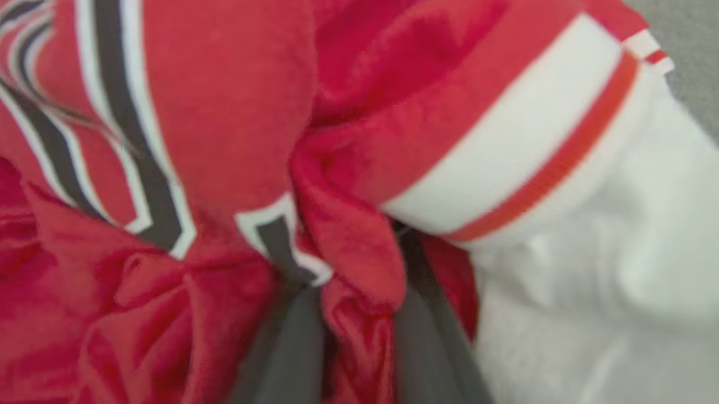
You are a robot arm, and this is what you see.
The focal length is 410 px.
Q: distance between the spot at (388, 39) and the spot at (391, 102)? I need it in inches.
Answer: About 0.4 inches, straight-line.
How far away from the viewer does the spot at (393, 84) sit? I need it in inches.
Answer: Its depth is about 2.7 inches.
The spot at (417, 149) is how far from the camera? I need it in inches.
Answer: 2.6 inches.
the depth at the spot at (388, 39)? I need it in inches.
Answer: I'd say 2.6 inches.
Depth estimate for the spot at (424, 90), please. I need it in inches.
Answer: 2.6 inches from the camera.
